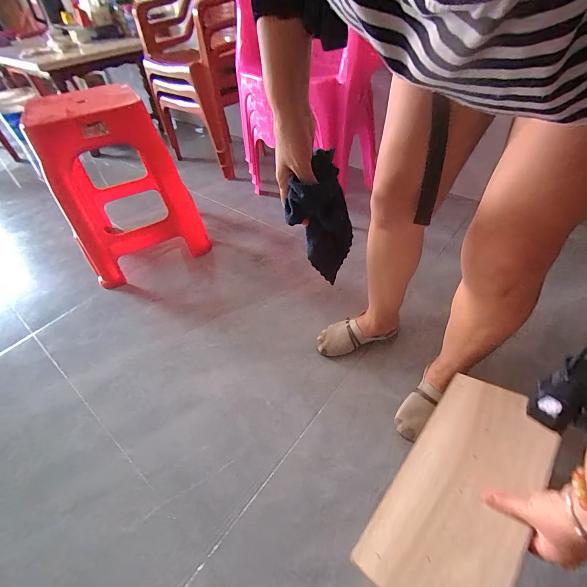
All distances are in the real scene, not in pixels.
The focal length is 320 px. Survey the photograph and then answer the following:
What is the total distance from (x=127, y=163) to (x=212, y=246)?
104.6 cm

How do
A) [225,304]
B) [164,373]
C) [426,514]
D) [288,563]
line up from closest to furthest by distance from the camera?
1. [426,514]
2. [288,563]
3. [164,373]
4. [225,304]

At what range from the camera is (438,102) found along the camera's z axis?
0.395 m

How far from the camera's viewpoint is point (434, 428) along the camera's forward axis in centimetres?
46.9

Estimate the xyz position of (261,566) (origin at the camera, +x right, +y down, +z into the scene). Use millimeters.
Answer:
(-51, 438, 507)

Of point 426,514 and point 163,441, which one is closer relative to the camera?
point 426,514

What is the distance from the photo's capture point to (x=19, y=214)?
1145 mm

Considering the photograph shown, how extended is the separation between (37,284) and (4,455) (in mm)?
495

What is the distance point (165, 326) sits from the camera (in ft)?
2.810

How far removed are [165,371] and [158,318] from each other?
0.581 ft

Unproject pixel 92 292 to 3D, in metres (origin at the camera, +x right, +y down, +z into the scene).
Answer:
(-0.591, -0.003, 0.929)

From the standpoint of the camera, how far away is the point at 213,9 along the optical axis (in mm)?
1212

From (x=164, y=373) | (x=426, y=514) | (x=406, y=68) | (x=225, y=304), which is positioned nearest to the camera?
(x=406, y=68)

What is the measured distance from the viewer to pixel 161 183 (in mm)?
892

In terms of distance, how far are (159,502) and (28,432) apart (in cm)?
31.9

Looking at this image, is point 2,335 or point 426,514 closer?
point 426,514

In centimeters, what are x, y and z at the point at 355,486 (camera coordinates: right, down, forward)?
(11.4, 35.0, 57.6)

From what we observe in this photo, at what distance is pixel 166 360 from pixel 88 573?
39.5 cm

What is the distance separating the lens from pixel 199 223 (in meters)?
1.027

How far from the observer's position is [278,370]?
29.56 inches

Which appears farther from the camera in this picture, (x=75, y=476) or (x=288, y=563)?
(x=75, y=476)

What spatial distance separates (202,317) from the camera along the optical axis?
87.8 cm

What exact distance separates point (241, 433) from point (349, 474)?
8.89 inches
